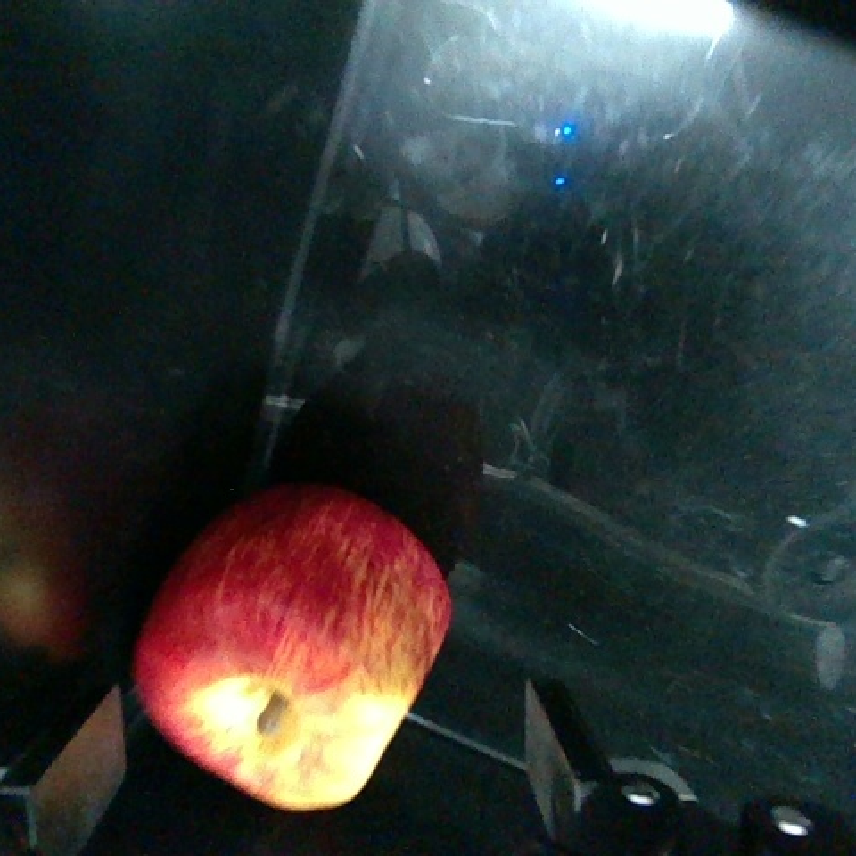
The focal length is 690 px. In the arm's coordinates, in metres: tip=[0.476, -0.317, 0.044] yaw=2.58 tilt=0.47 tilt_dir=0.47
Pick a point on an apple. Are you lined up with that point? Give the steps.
Apple: at (295, 641)
Going straight down, the gripper lands at: (327, 697)
Gap right in the picture: about -0.005 m
Gap up in the picture: about 0.023 m
Picture right, in the arm's axes = (cos(yaw), sin(yaw)) = (cos(2.58), sin(2.58)) = (-0.846, 0.533)
Picture up, in the arm's axes = (-sin(yaw), cos(yaw)) = (-0.533, -0.846)
Move = gap right * picture right + gap up * picture up = -0.005 * (-0.846, 0.533) + 0.023 * (-0.533, -0.846) = (-0.008, -0.022) m
New position = tip + move = (0.476, -0.317) + (-0.008, -0.022) = (0.468, -0.339) m
Length of the move = sqrt((-0.008)^2 + (-0.022)^2) = 0.023 m
Lined up (within 0.02 m)? 0.023 >= 0.02, so no
